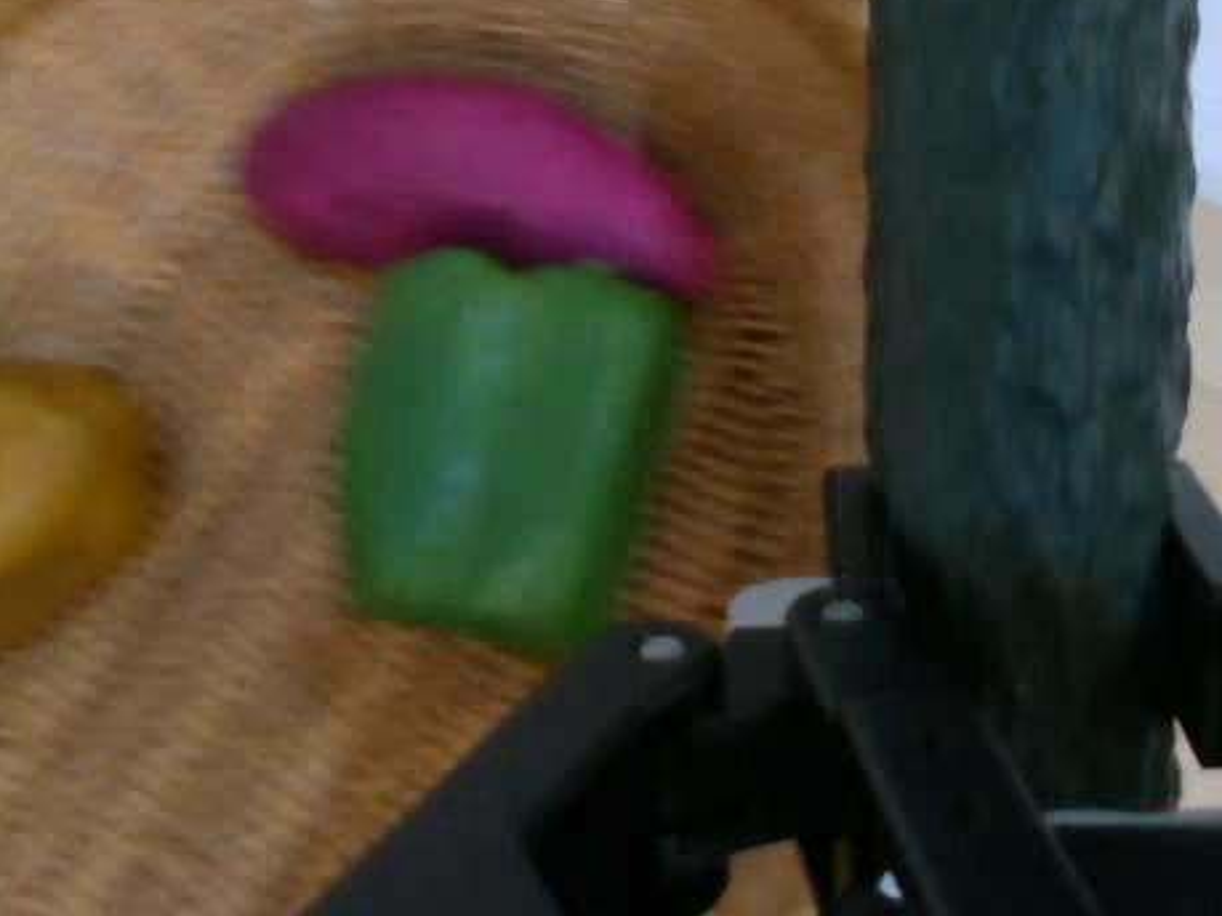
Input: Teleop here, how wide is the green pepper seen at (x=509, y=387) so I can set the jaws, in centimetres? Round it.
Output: Probably around 6 cm.
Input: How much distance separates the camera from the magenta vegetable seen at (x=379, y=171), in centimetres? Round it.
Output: I'd estimate 36 cm.
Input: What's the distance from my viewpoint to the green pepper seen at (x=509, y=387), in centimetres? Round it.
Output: It's about 33 cm away.
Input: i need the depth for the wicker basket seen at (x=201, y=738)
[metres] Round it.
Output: 0.37 m or so.
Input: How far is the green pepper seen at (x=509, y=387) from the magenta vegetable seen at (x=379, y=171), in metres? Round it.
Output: Close to 0.07 m.
